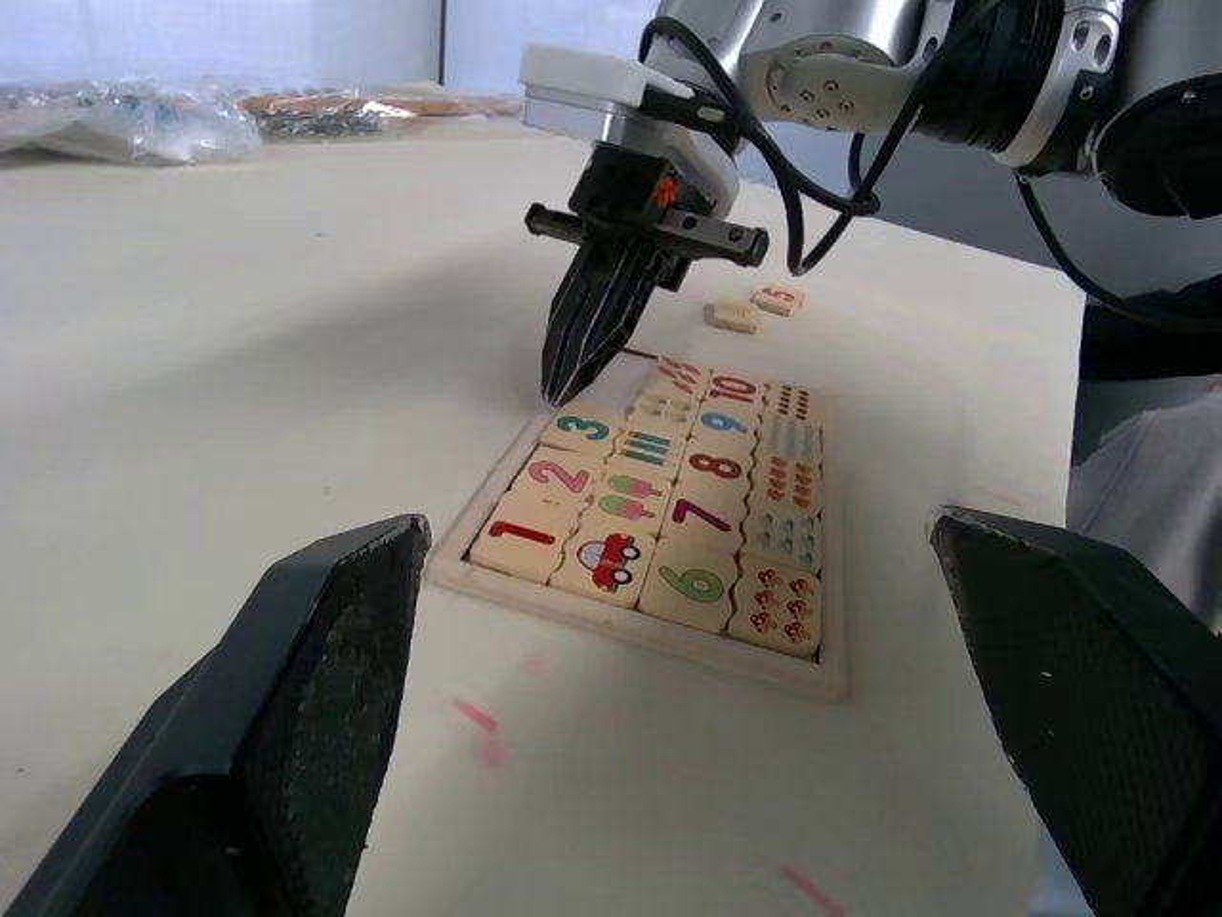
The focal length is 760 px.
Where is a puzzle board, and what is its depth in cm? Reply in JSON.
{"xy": [659, 514], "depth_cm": 28.4}
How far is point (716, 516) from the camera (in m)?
0.288
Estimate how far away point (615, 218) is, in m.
0.311
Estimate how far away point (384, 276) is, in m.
0.445
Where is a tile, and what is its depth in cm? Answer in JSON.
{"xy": [690, 581], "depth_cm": 25.5}
